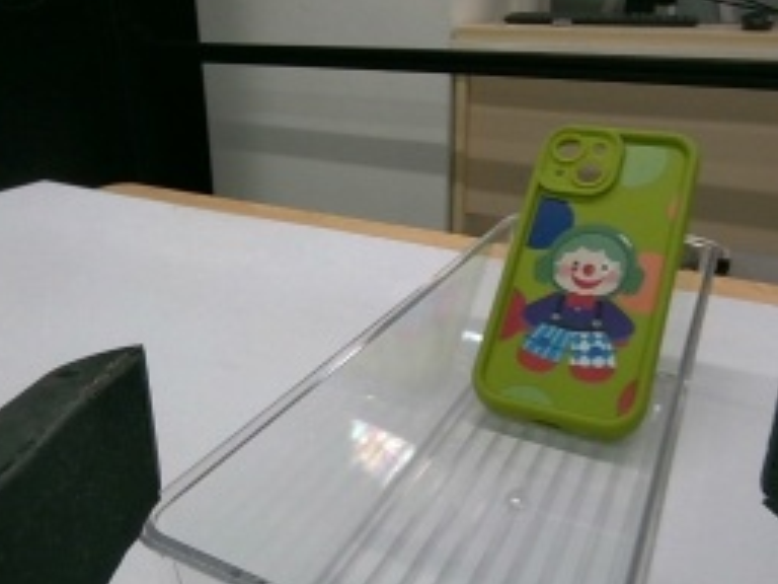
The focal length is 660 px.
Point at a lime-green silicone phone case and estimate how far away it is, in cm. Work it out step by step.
Pixel: (566, 360)
Opposite edges: (509, 254), (668, 294)
Size in the image = √((668 - 509)² + (294 - 254)²) = 164 px
Actual size ≈ 7.5 cm
Depth = focal length · actual size / size in the image = 660 · 7.5 / 164 = 30.2 cm
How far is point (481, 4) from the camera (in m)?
1.583
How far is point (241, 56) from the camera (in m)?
1.384
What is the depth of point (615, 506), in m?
0.250
